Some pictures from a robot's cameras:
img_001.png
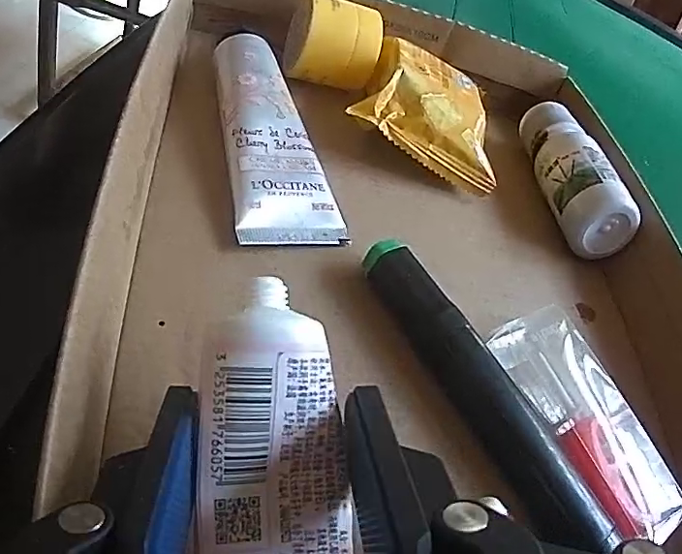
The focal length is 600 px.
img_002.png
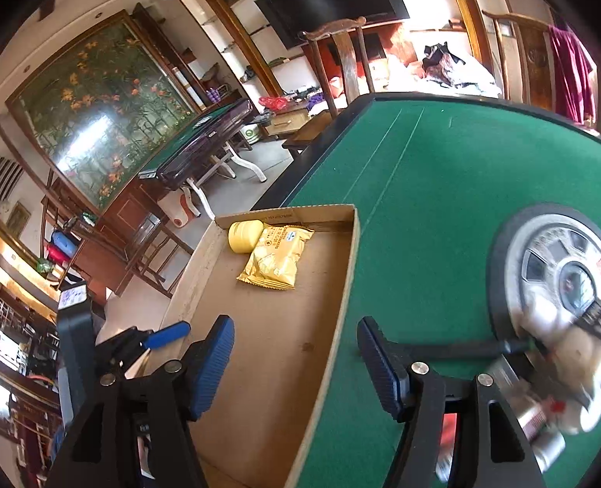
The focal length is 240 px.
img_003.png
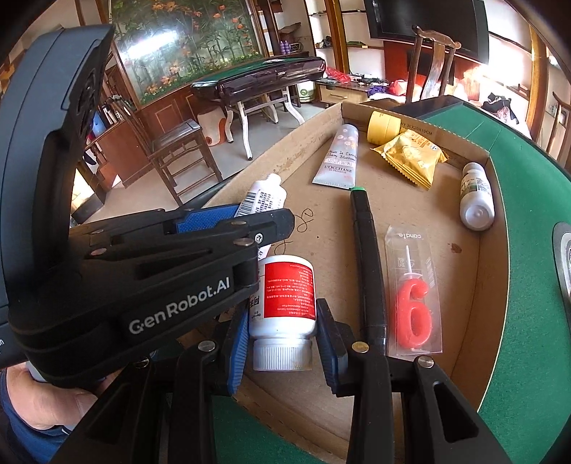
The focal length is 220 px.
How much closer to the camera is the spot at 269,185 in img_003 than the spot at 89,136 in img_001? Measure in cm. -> 6
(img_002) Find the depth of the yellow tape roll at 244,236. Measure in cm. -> 27
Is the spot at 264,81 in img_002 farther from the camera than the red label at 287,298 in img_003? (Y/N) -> Y
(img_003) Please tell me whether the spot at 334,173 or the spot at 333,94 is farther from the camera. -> spot at 333,94
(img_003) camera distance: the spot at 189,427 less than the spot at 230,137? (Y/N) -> Y
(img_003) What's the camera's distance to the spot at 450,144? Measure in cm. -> 19
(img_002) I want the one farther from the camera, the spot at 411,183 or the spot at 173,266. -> spot at 173,266
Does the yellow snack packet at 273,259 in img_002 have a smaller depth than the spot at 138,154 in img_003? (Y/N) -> Y
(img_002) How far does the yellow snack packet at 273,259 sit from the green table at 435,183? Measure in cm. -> 22
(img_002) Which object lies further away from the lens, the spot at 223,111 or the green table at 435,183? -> spot at 223,111
